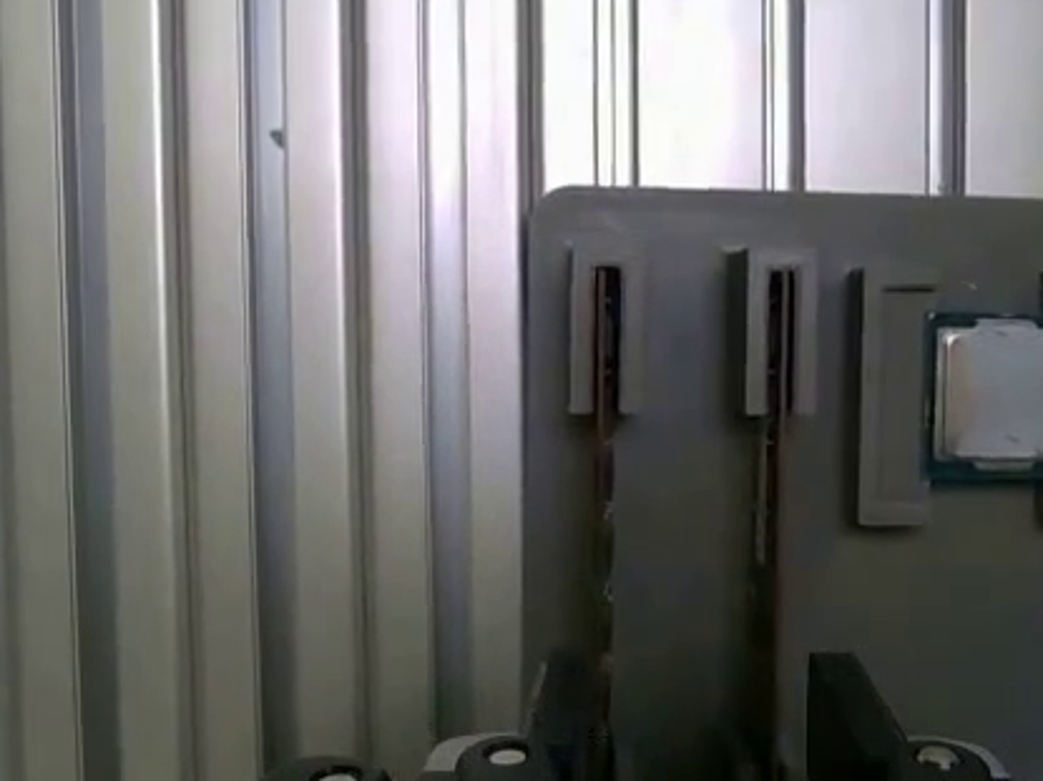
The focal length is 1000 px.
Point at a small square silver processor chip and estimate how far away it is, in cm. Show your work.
Pixel: (1006, 370)
Edge pixels: (1002, 469), (1005, 316)
Size in the image = √((1005 − 1002)² + (469 − 316)²) = 153 px
True size ≈ 3.4 cm
Distance = focal length × true size / size in the image = 1000 × 3.4 / 153 = 22.2 cm
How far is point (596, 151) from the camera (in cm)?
22.7
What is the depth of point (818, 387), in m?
0.22
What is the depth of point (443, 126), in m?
0.22
